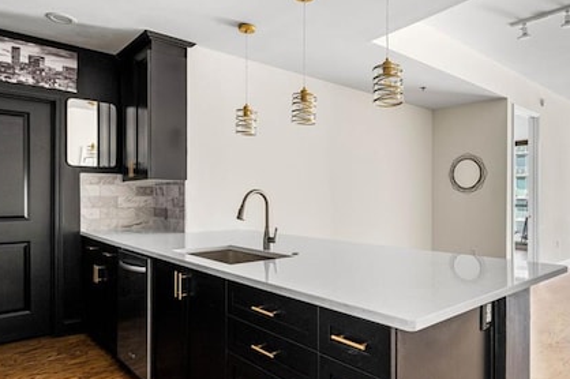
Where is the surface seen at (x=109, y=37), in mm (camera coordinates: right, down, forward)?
(-1400, -1227, 3634)

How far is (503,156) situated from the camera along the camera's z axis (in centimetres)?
521

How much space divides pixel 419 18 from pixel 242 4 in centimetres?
125

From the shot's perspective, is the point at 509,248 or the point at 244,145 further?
the point at 509,248

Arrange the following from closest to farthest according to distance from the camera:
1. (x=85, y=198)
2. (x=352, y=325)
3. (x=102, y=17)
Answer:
(x=352, y=325) → (x=102, y=17) → (x=85, y=198)

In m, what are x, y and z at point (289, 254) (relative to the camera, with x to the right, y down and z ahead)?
(0.03, 0.36, 2.31)

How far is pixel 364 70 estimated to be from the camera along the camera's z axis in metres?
4.25

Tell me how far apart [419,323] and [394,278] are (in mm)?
545

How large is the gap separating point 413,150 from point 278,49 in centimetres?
284

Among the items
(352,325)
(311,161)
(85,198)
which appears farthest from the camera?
(311,161)

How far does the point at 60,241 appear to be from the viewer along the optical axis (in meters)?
3.75

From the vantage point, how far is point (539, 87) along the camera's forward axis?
590 centimetres

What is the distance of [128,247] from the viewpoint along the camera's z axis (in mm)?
2735

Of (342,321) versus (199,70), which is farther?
(199,70)

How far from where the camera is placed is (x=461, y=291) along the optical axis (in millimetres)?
1330

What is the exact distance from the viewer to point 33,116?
146 inches

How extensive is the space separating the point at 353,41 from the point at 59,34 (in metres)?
2.37

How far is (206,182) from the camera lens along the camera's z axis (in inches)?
150

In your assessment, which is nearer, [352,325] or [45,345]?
[352,325]

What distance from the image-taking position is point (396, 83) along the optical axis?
2104mm

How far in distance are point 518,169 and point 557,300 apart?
593 centimetres

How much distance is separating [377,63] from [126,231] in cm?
282

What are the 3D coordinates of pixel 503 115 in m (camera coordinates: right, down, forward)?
(2.87, -0.97, 5.22)
